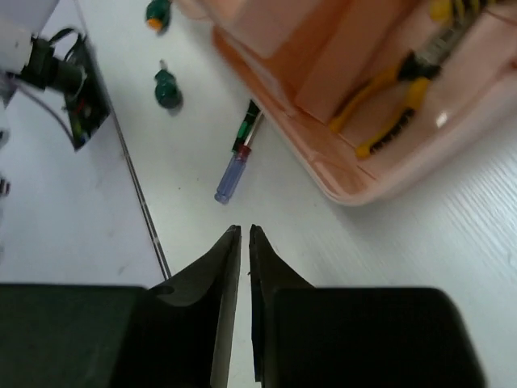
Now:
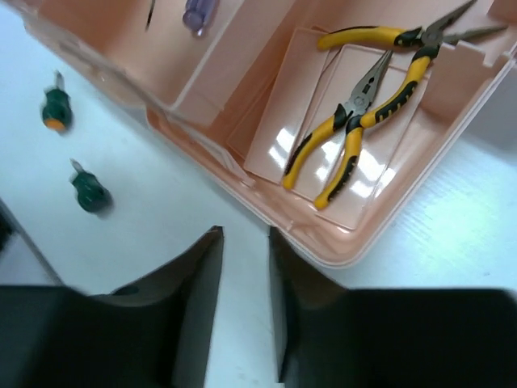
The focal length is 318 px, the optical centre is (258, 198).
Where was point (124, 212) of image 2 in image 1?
[188, 114]
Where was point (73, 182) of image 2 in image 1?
[155, 77]
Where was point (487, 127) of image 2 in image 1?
out of view
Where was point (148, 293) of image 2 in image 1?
on the gripper
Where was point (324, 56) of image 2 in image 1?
out of view
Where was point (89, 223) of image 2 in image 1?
[160, 117]
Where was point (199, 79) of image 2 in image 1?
out of view
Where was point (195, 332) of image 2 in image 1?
on the gripper
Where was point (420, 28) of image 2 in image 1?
out of view
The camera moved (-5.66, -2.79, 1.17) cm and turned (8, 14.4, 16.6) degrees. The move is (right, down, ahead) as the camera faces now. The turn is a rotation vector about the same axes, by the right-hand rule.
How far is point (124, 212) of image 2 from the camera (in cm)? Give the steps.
In image 1: (188, 114)
Lens distortion: small
With the camera's turn undone = (188, 114) rotated by (-8, -14.4, -16.6) degrees = (84, 191)
Disparity in x = 84 - 124 = -40 px
Pixels from centre = 84 - 258 = -174 px
Depth = (focal length · move right - pixels from centre · move ahead) / disparity = (318 · (-5.66) - (-174) · 1.17) / (-40) = (-1799.88 - (-203.58)) / (-40) = -1596.3 / (-40) = 39.9 cm
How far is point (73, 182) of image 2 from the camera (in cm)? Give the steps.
In image 1: (155, 77)
Lens distortion: small
With the camera's turn undone = (155, 77) rotated by (-8, -14.4, -16.6) degrees = (35, 162)
Disparity in x = 35 - 73 = -38 px
Pixels from centre = 35 - 258 = -223 px
Depth = (focal length · move right - pixels from centre · move ahead) / disparity = (318 · (-5.66) - (-223) · 1.17) / (-38) = (-1799.88 - (-260.91)) / (-38) = -1538.97 / (-38) = 40.5 cm
